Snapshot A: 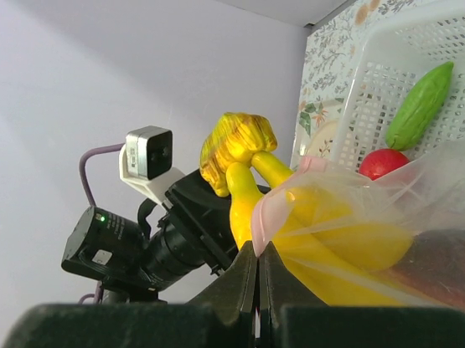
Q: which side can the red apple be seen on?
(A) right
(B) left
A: (A)
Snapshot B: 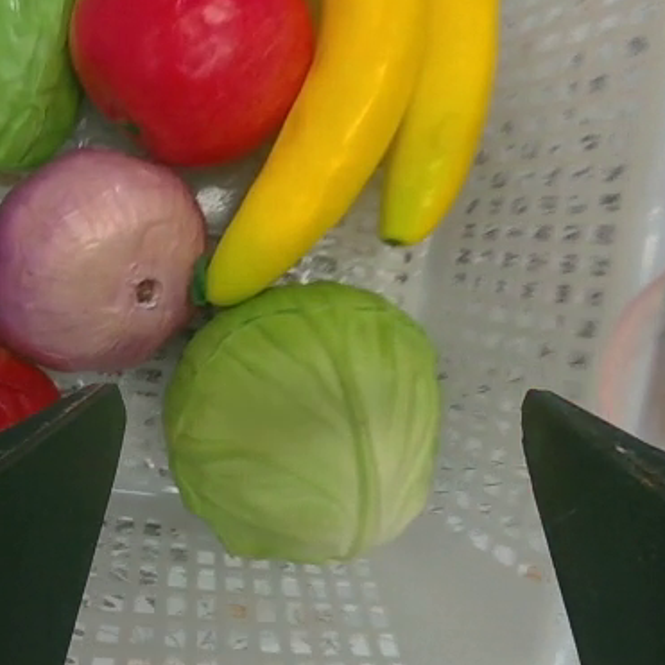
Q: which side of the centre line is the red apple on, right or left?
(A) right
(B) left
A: (B)
